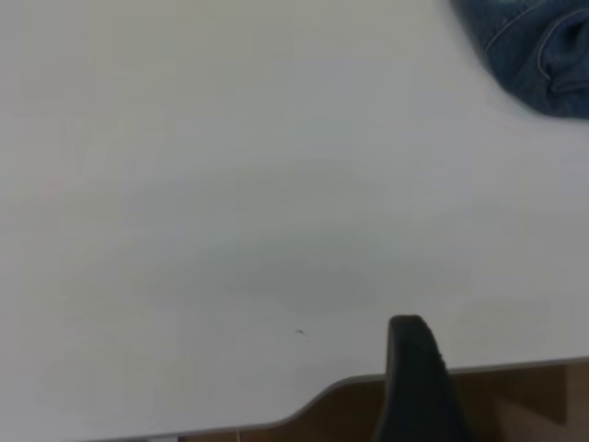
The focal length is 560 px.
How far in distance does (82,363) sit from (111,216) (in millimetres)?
124

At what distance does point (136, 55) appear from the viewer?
0.536 m

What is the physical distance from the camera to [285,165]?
0.489 m

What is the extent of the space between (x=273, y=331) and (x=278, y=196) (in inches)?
4.70

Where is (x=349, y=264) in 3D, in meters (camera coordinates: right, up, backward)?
(0.037, -0.029, -0.436)

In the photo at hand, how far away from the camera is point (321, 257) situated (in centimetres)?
44.1

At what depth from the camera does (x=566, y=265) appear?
43.0 cm

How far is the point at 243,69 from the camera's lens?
534 millimetres

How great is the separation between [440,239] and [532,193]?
0.091m

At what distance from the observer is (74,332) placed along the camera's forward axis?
1.364 ft

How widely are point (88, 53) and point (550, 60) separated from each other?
0.412 m

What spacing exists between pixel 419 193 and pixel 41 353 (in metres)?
0.313

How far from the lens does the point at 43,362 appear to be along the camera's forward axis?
40.5 cm

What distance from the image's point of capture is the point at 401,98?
52.3 cm

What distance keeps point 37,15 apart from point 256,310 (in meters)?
0.383

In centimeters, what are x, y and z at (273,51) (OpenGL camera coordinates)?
(-2.6, 17.0, -54.3)

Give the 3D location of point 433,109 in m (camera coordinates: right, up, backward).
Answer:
(0.120, 0.108, -0.516)

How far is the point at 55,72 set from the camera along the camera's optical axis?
53.0cm
